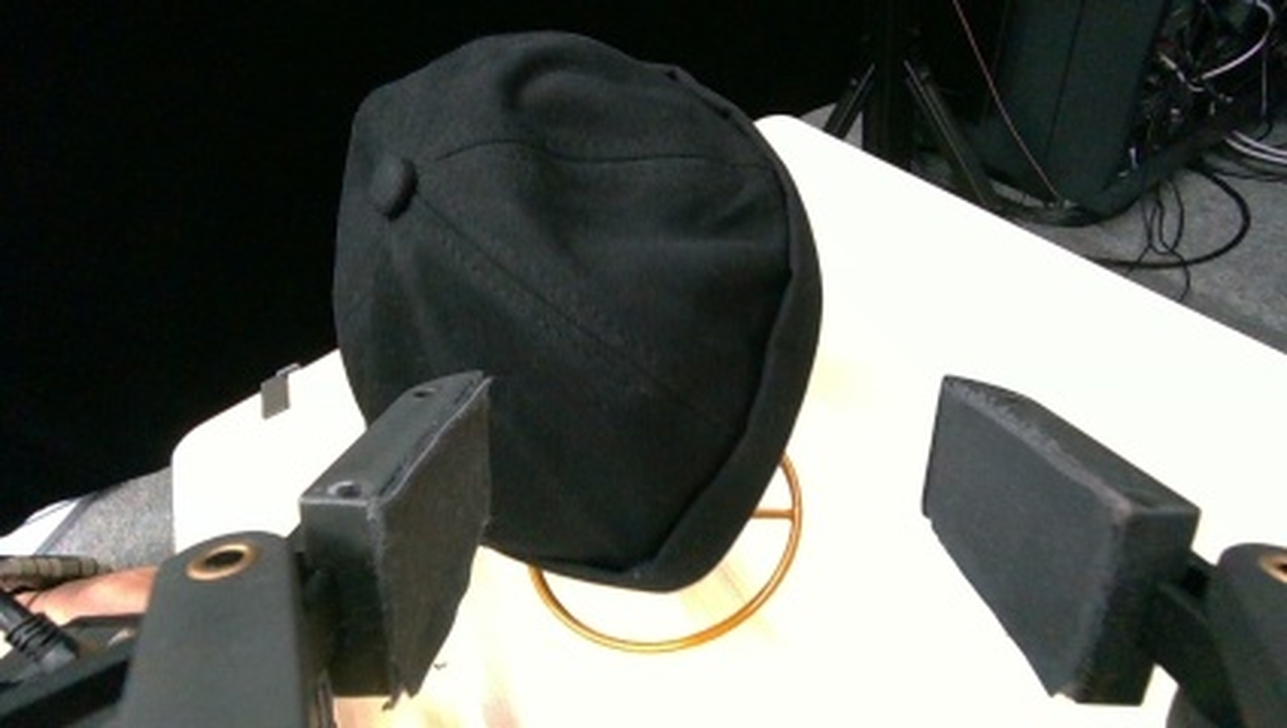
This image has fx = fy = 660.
### What's the camera depth reading for the black fabric at pixel x=578, y=256? Measure in centimetres.
17.1

### Looking at the picture, what's the actual width of the black fabric at pixel x=578, y=256? Measure in centimetres.
15.1

